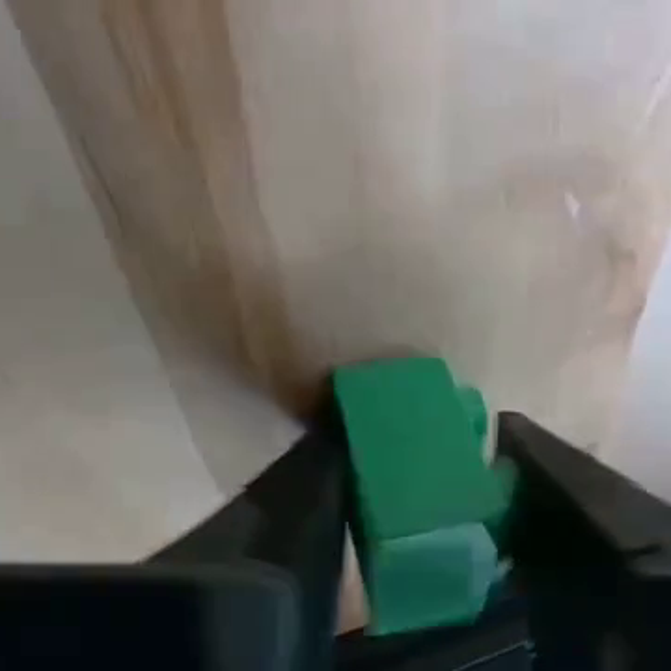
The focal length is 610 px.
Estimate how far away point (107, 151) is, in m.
0.072
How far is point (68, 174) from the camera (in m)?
0.072
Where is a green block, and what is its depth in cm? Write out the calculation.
Pixel: (409, 474)
Endpoints: (411, 357), (449, 625)
Apparent span = √((449 - 411)² + (625 - 357)²) = 271 px
Real span ≈ 4.3 cm
Distance = focal length × real span / apparent span = 610 × 4.3 / 271 = 9.7 cm
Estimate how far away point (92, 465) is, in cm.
10.7
